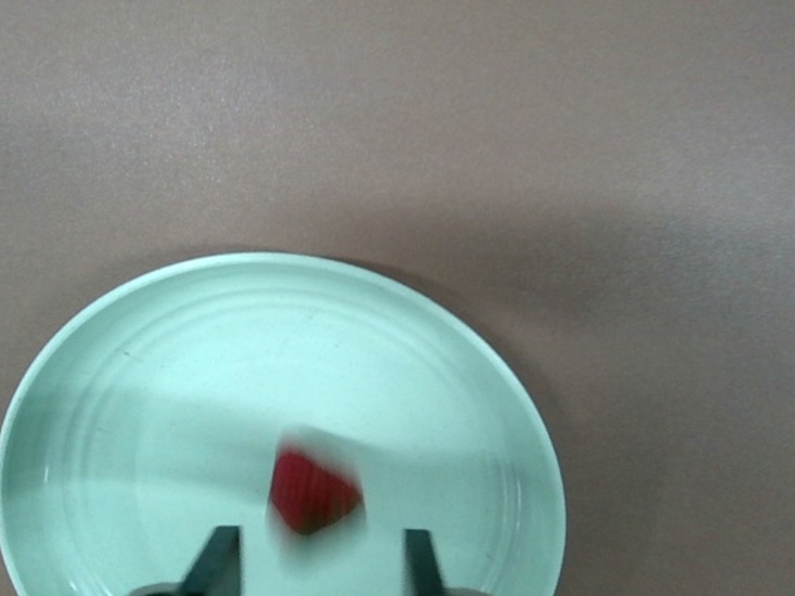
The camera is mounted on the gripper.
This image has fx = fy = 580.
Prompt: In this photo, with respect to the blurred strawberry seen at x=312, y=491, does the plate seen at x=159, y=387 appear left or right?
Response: left

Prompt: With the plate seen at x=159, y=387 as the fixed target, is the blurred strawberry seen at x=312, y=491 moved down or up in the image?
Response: up

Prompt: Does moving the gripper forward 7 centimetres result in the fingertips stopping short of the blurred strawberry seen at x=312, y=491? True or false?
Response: false

